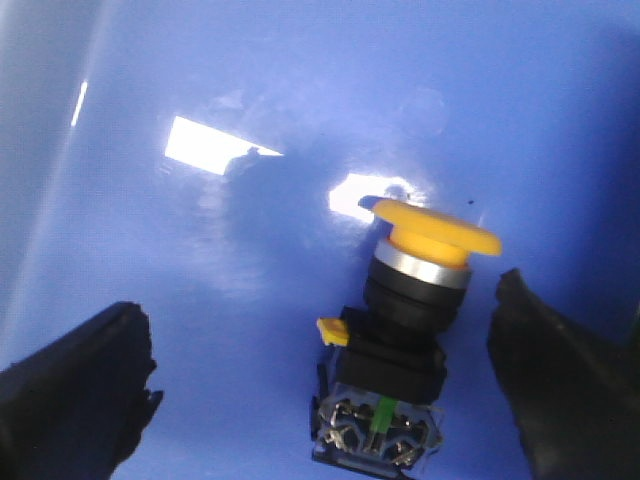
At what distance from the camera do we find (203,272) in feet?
0.562

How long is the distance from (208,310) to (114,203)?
0.159 ft

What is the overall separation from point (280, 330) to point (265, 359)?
0.011 meters

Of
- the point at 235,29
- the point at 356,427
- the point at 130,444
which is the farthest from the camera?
the point at 235,29

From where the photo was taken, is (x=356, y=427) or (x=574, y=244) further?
(x=574, y=244)

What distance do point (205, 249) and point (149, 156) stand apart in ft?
0.120

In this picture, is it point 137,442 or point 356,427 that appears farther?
point 356,427

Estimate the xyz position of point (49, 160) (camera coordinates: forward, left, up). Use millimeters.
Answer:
(152, 83, 18)

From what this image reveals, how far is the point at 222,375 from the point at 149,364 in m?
0.069

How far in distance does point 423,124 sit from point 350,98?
2.7 centimetres

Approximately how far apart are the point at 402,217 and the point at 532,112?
0.065 meters

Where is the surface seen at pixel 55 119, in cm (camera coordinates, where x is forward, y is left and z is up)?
(14.9, 7.9, 3.0)

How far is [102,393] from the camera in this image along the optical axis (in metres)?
0.088

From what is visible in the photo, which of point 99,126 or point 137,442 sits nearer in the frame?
point 137,442

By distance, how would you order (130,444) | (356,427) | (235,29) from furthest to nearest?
(235,29) > (356,427) > (130,444)

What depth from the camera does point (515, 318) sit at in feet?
0.331

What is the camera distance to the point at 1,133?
5.35 inches

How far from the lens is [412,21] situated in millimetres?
167

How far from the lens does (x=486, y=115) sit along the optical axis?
17.0cm

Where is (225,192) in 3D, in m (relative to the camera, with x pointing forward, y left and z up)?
(0.170, 0.033, 0.009)

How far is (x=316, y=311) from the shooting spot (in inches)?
6.82

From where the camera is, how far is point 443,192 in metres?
0.171

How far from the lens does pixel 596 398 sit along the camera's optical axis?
7.4cm
